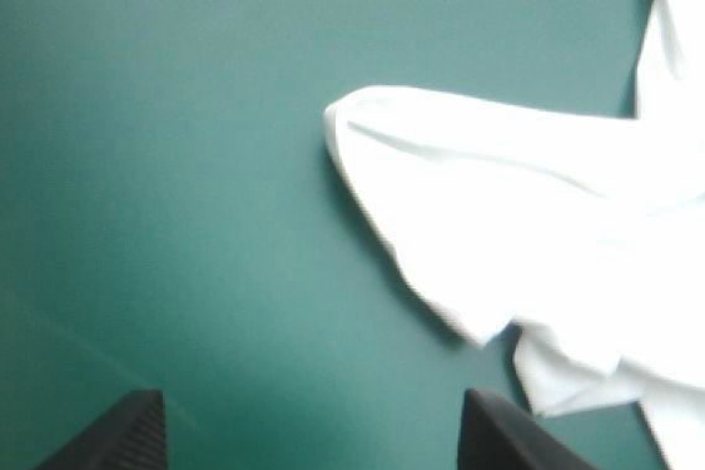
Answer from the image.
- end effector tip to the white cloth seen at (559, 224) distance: 20.8 centimeters.
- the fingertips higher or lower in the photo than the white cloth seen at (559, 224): Lower.
